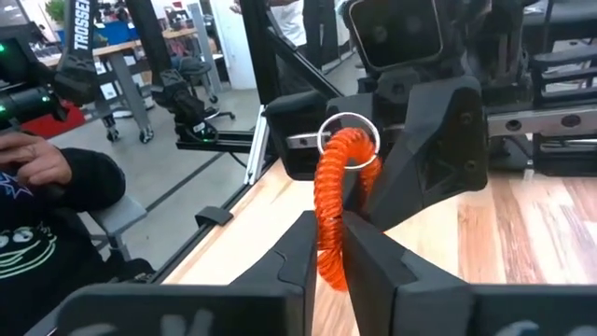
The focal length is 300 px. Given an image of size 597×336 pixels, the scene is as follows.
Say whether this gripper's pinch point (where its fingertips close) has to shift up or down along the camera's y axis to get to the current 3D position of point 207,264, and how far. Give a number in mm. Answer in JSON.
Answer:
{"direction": "down", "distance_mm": 98}

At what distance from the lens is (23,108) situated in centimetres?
39.3

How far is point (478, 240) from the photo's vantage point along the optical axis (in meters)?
0.343

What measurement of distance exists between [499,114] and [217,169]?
2364mm

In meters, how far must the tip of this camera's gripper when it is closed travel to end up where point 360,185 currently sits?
0.030

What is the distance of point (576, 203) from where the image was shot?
1.212 ft

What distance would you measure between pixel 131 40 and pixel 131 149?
106.3 centimetres

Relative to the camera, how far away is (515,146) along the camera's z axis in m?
0.443

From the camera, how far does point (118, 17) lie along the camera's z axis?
115.12 inches

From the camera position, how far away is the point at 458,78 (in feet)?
0.466

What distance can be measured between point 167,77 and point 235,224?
1.242 ft

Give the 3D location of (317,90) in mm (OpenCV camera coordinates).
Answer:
(31, -133, 504)

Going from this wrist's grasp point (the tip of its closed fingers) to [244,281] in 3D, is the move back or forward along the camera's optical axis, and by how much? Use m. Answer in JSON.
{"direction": "back", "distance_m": 0.050}

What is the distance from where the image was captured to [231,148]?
659 mm

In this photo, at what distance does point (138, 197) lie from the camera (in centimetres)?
216.8

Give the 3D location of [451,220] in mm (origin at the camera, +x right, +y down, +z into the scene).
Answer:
(189, 63, 376)

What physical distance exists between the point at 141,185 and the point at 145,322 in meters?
2.578

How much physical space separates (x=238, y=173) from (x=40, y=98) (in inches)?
74.95

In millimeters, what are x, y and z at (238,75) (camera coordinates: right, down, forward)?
(-811, -1265, 4041)

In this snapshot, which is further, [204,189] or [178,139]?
[204,189]

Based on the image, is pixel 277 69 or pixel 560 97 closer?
pixel 560 97

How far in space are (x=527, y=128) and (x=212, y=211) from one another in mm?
401

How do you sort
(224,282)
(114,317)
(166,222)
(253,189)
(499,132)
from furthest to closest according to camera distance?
(166,222) → (253,189) → (224,282) → (499,132) → (114,317)

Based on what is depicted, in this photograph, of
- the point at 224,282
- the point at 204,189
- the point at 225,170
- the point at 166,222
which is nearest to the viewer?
the point at 224,282

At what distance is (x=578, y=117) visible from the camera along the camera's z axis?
134 millimetres

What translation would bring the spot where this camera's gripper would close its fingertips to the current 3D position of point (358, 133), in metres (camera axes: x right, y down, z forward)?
(0.014, -0.034, 0.017)

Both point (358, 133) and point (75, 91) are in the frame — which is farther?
point (75, 91)
